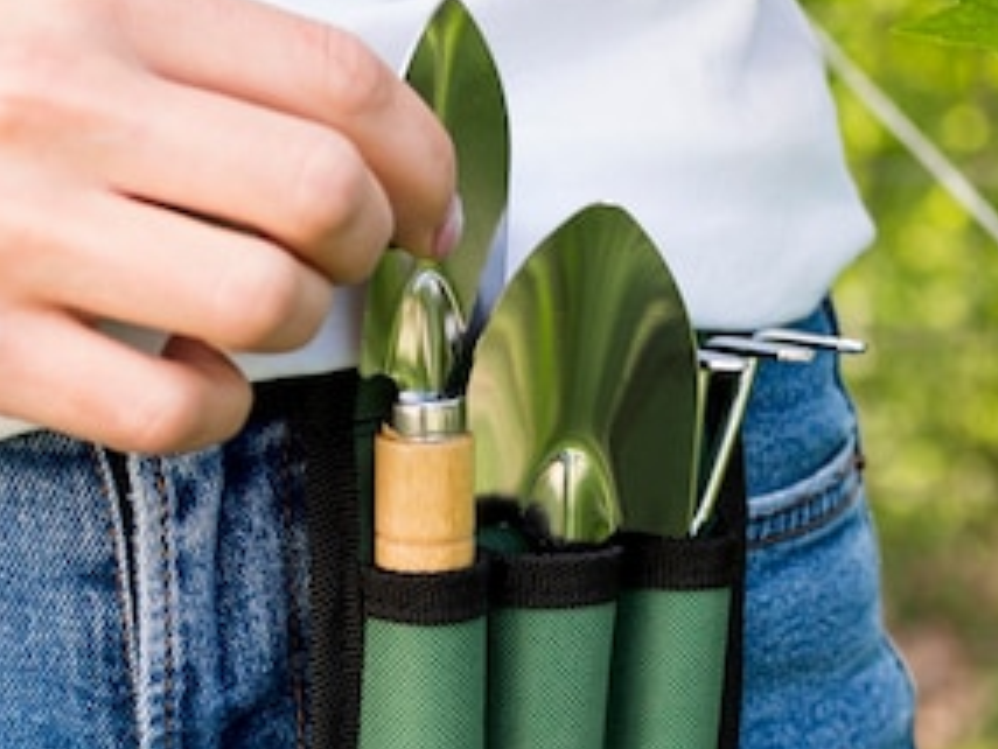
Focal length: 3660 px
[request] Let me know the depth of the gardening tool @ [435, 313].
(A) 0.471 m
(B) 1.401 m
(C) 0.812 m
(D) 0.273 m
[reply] (C)
